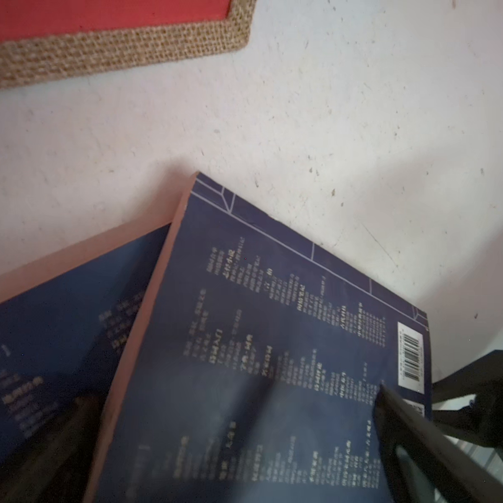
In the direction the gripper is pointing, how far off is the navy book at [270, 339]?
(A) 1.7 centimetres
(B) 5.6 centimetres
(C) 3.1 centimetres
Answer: C
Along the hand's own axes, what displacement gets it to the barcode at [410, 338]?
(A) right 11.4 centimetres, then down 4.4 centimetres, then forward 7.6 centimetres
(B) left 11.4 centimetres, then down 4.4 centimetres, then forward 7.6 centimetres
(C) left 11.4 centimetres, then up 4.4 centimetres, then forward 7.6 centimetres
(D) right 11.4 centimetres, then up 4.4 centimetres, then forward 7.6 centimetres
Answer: A
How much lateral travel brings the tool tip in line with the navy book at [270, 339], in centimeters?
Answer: Right 1.6 centimetres
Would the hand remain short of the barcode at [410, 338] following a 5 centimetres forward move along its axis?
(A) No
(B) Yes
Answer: B
